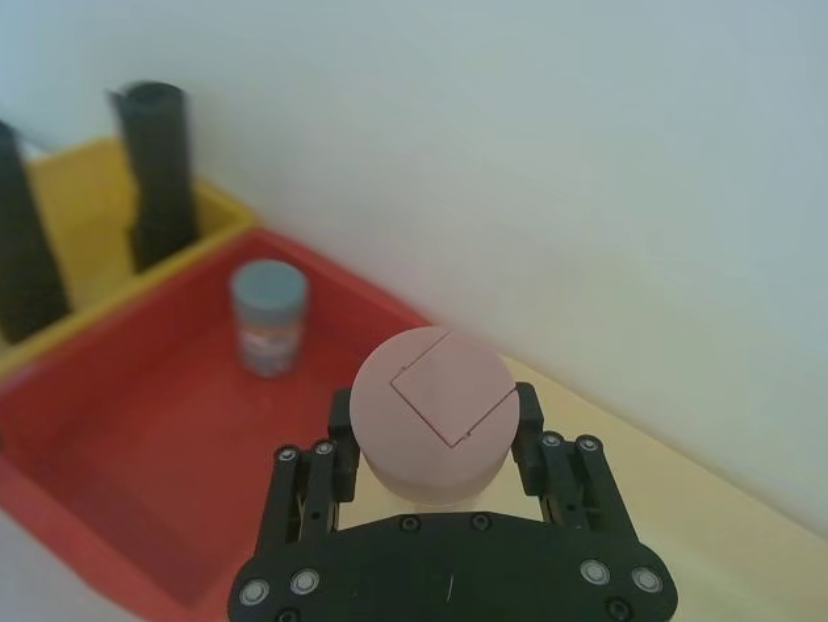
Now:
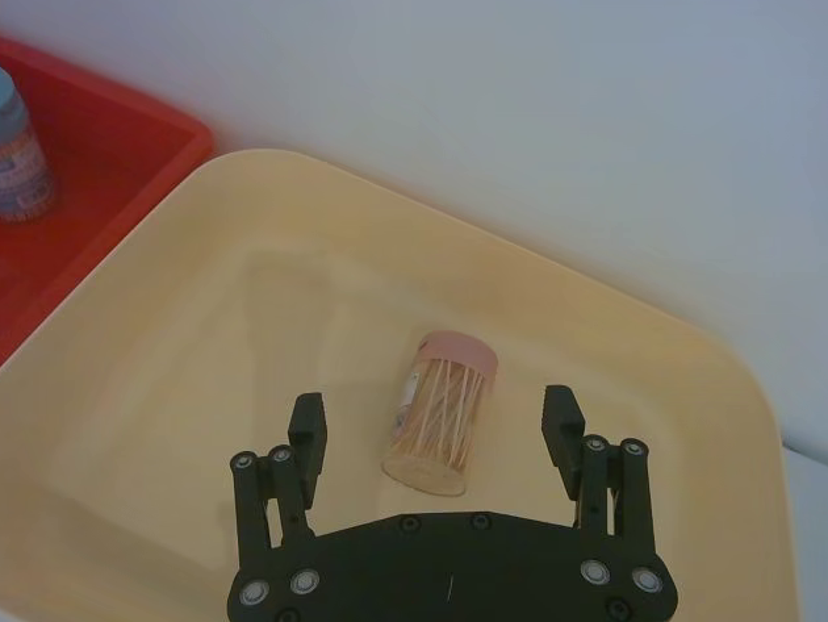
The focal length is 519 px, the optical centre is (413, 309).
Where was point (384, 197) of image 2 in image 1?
[577, 415]
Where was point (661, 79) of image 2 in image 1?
out of view
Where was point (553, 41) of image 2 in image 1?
[757, 325]
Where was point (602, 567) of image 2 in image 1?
on the gripper
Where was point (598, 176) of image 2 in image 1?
[786, 431]
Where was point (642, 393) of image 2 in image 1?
out of view
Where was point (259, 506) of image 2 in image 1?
on the gripper
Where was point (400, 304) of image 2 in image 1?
hidden
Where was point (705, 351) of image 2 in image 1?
out of view
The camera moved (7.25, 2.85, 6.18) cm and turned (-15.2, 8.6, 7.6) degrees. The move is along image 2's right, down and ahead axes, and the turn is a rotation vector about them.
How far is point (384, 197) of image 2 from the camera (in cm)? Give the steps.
Same point in image 1: (577, 415)
Lens distortion: small
With the camera's turn undone = (577, 415) rotated by (15.2, -8.6, -7.6) degrees = (496, 258)
Disparity in x = 496 - 384 = 112 px
Pixels from centre = 496 - 413 = 83 px
Depth = (focal length * move right - pixels from centre * move ahead) / disparity = (519 * 7.25 - 83 * 6.18) / 112 = (3762.75 - 512.94) / 112 = 3249.81 / 112 = 29.0 cm
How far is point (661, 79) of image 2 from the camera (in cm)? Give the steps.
Same point in image 1: out of view, so can't triangulate
Depth by eye ≈ 21.2 cm
